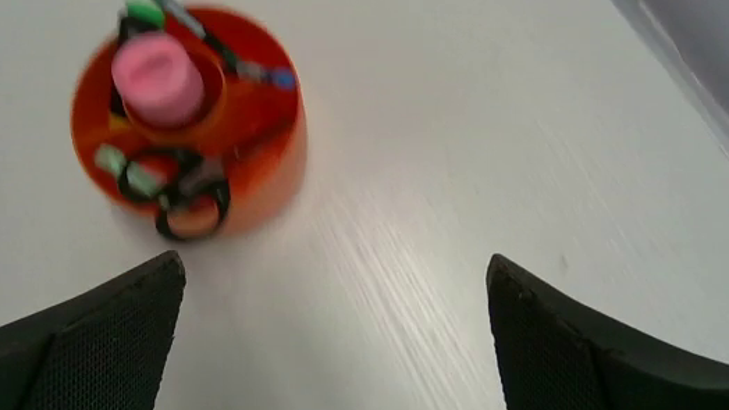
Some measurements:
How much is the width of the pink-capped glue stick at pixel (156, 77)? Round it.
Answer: Approximately 4 centimetres.
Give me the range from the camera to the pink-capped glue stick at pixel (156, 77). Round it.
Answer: Its depth is about 29 centimetres.
